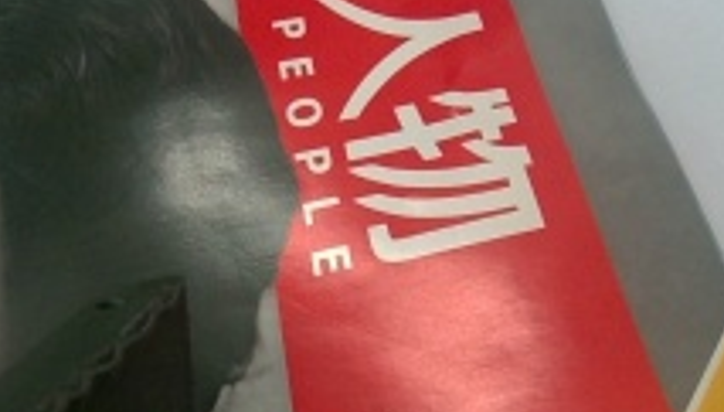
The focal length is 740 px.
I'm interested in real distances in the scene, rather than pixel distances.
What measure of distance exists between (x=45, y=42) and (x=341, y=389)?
95 millimetres

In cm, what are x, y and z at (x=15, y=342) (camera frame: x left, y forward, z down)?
(4.8, 10.6, 1.9)

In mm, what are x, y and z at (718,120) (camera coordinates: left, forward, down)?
(-62, 124, -15)

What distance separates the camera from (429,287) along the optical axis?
0.329 feet

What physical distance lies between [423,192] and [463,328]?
0.077ft

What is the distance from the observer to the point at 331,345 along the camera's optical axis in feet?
0.322

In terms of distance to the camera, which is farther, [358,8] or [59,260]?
[358,8]

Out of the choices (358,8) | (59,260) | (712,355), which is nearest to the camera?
(712,355)

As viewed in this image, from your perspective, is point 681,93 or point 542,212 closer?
point 542,212

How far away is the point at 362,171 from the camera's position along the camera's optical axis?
0.116m

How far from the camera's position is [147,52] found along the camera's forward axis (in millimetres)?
142

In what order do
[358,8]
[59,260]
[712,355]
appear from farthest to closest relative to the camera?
[358,8] > [59,260] > [712,355]

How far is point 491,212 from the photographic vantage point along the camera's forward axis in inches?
4.18

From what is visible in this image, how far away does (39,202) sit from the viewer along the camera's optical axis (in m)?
0.122

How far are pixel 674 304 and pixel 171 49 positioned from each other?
0.099 meters

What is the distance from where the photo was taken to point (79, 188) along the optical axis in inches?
4.84

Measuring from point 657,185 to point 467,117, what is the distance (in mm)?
32

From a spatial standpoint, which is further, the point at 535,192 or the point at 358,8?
the point at 358,8

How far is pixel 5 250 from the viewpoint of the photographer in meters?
0.117

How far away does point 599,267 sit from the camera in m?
0.098

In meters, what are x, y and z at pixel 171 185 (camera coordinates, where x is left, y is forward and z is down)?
(0.029, 0.120, -0.003)

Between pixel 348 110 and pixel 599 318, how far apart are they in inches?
2.15
